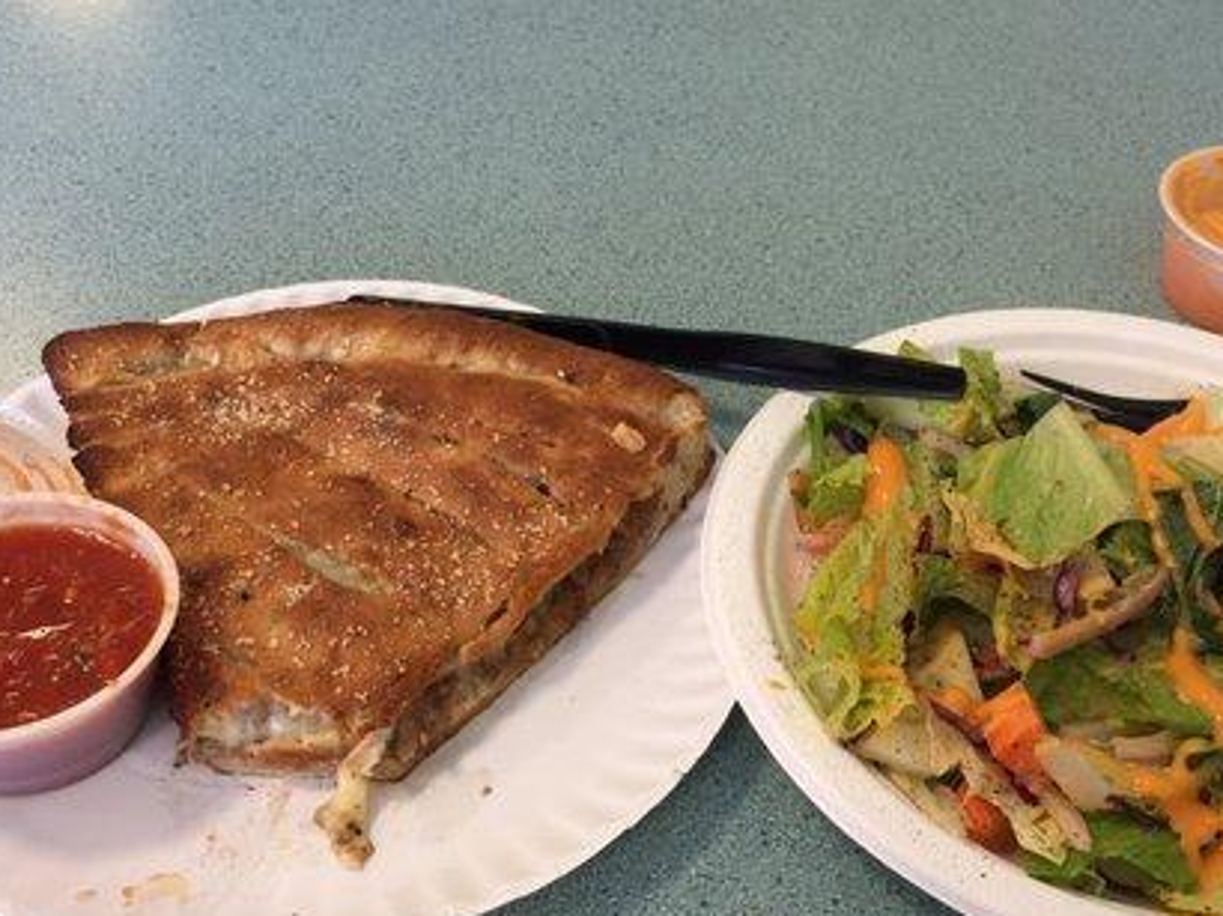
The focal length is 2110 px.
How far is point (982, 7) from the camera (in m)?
0.82
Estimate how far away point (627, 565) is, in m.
0.57
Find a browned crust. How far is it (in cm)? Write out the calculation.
Pixel: (374, 508)
Edge pixels: (93, 490), (696, 484)
Size in pixels = sqrt((696 - 93)^2 + (490 - 484)^2) = 603 px
Physical size ≈ 15.9 cm
Depth = focal length * physical size / size in pixels = 2110 * 15.9 / 603 = 55.6 cm
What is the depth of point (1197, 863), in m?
0.48
